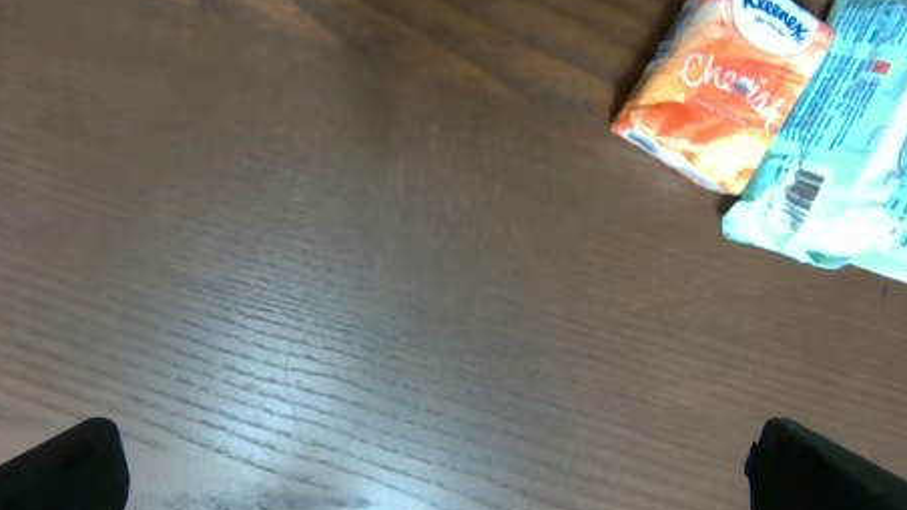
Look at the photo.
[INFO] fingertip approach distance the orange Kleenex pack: 6.9 in.
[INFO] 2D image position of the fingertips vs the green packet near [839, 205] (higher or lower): Lower.
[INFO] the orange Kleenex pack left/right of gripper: Right.
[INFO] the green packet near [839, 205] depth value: 9.8 in.
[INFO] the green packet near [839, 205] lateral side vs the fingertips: Right.
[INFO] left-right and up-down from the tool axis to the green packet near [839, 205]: Right: 6.2 in, down: 1.2 in.
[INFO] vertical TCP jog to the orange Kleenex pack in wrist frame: Up: 1.1 in.
